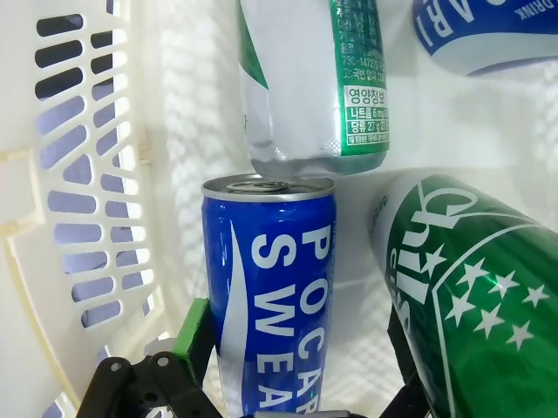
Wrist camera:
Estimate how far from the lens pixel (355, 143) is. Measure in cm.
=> 8.8cm
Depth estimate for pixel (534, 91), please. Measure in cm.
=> 11.4cm
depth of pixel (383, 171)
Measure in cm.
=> 13.7cm
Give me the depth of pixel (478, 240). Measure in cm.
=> 6.3cm
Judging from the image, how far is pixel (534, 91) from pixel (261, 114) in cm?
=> 14.1cm
